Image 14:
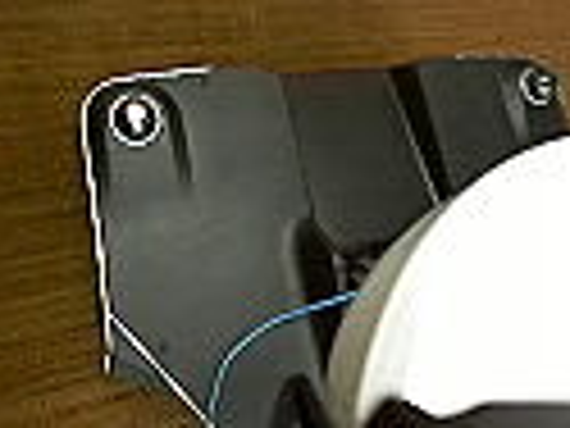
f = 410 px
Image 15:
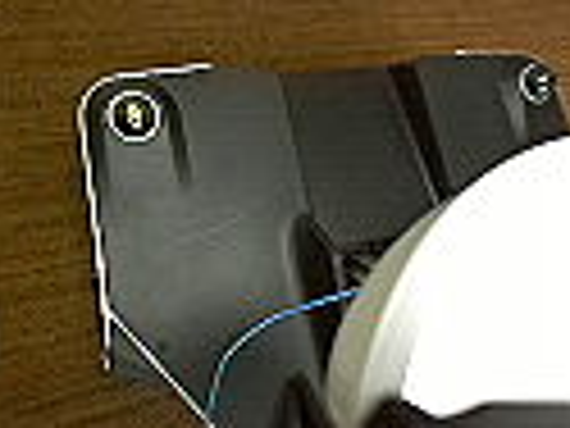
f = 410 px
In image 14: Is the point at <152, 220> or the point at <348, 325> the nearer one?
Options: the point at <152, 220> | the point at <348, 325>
the point at <348, 325>
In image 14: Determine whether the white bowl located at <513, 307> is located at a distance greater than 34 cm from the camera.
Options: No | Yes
No
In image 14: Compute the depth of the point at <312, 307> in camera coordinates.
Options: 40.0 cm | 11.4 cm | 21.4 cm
40.0 cm
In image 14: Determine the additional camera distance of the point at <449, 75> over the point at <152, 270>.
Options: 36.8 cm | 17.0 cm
17.0 cm
